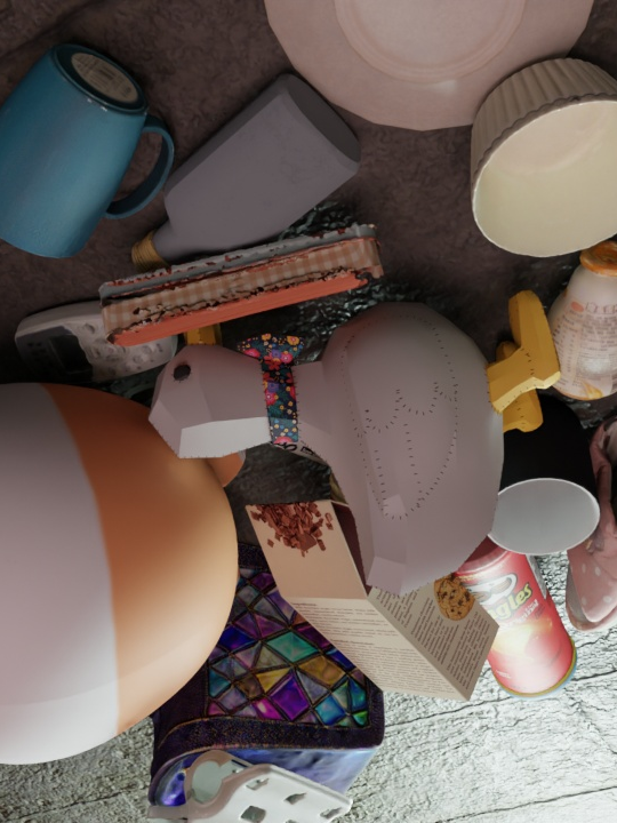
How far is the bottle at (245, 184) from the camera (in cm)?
66.0
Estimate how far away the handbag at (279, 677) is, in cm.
90.3
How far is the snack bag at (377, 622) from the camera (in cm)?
81.0
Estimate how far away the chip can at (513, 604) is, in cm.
90.1
